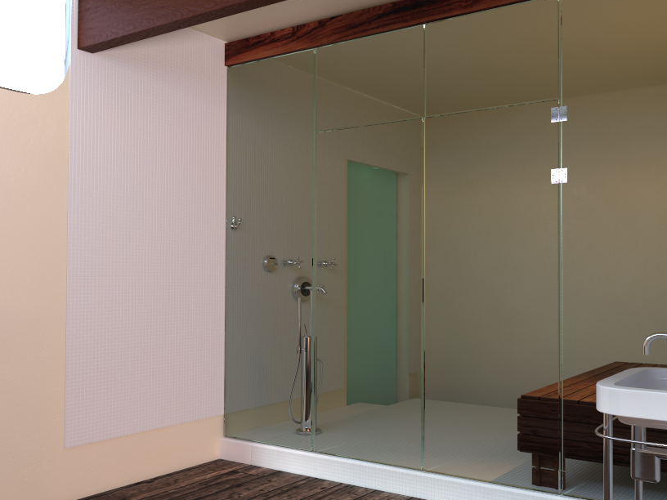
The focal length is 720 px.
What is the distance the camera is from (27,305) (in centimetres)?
335

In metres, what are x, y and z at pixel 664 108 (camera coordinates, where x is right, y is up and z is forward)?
(1.37, 0.59, 2.97)

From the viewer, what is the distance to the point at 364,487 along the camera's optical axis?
3.74 m

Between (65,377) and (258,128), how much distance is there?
5.74ft

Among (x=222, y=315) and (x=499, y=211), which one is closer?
(x=499, y=211)

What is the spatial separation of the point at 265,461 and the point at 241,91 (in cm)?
218

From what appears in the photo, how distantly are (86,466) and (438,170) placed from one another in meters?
2.28

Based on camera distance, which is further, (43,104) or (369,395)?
(369,395)

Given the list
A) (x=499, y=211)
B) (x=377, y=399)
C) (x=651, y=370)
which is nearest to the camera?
(x=651, y=370)

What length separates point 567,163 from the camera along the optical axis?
3.19 m

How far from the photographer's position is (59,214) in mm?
3490

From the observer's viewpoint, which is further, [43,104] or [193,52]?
[193,52]

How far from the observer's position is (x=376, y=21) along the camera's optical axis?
382 centimetres

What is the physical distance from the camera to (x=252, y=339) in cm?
423

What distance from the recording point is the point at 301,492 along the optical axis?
12.0ft

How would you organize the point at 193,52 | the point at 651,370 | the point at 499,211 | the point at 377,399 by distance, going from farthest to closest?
the point at 193,52, the point at 377,399, the point at 499,211, the point at 651,370

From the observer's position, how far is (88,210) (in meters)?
3.62

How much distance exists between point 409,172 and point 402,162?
67mm

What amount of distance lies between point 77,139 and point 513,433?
2.51m

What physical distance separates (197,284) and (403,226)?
130 centimetres

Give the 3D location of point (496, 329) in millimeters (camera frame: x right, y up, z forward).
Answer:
(760, -371, 3348)

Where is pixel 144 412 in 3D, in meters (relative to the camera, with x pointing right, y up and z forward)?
(-1.01, -0.87, 3.88)

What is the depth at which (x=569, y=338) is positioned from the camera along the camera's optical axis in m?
3.15
